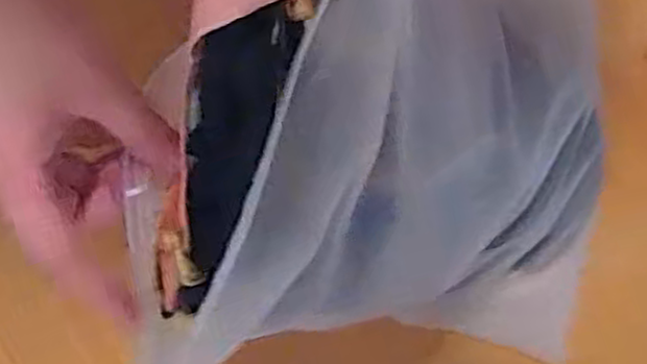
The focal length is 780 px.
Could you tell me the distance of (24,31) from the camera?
29.3cm

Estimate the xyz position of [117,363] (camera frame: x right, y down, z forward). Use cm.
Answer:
(-14.9, 12.9, 59.2)

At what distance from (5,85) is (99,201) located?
0.244 feet

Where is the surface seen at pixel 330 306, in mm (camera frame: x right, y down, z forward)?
(4, 61, 401)

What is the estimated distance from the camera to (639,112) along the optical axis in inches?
24.12

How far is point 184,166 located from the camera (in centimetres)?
34.2

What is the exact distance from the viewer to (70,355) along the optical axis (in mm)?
592

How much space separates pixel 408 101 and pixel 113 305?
16.1 cm

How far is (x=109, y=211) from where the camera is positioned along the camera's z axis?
351 millimetres

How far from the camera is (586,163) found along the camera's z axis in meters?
0.572

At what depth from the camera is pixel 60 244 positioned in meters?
0.308

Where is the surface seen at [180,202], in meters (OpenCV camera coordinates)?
(-0.062, 0.008, 0.348)

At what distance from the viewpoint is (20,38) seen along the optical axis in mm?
293

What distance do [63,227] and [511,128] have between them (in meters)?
0.309

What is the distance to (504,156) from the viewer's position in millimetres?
509
